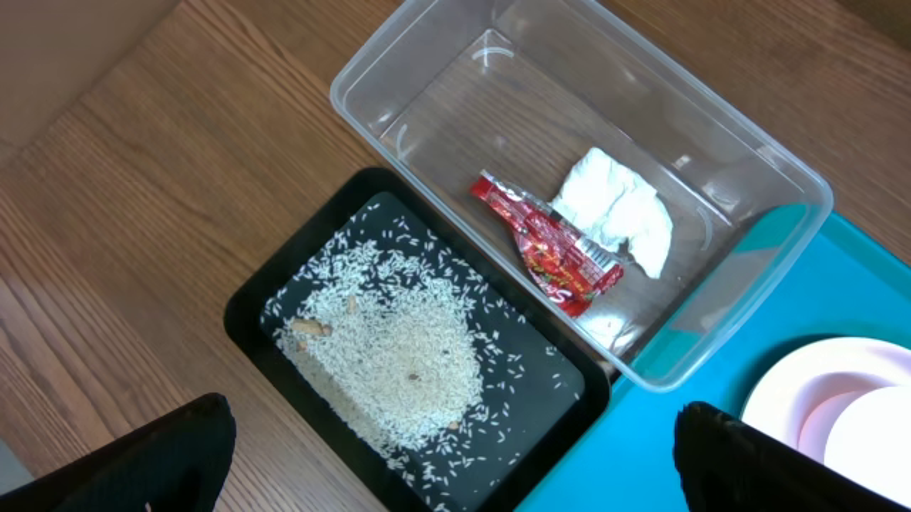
**With a single light equally far from each, which of the rice or the white napkin at pixel x=605, y=201 would shade a bigger patch of the surface behind it?**
The rice.

**Splitting the picture with one vertical line so the red wrapper and the rice land on different sides, which side gets the red wrapper: right or left?**
Right.

**From the viewpoint of someone standing in front of the camera but facing toward the lens, on which side, left or right, does the rice sit relative to the red wrapper?**
Right.

